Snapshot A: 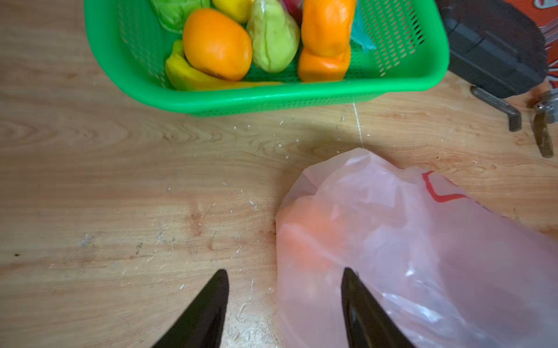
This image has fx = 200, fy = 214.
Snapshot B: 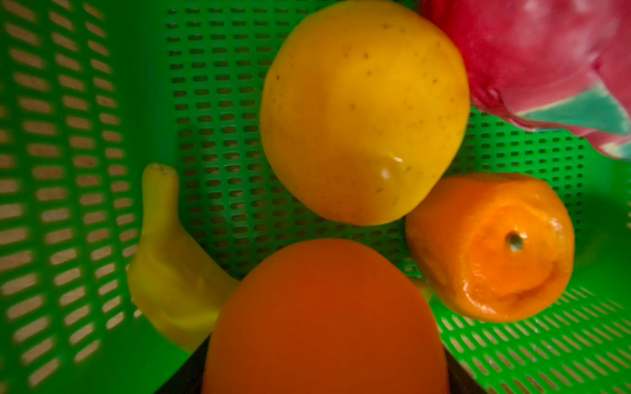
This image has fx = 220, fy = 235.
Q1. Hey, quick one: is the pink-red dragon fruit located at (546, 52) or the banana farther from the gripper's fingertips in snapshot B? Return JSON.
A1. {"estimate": "pink-red dragon fruit"}

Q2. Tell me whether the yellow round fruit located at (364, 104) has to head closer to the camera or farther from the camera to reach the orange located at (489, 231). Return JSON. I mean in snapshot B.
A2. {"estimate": "farther"}

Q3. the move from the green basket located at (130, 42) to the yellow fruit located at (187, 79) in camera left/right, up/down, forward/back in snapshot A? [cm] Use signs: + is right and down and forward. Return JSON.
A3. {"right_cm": 2.9, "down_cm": 1.2, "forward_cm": 4.4}

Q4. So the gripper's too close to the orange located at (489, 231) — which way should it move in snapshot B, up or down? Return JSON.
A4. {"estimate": "down"}

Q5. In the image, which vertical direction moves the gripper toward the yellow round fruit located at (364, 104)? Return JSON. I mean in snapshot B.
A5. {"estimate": "up"}

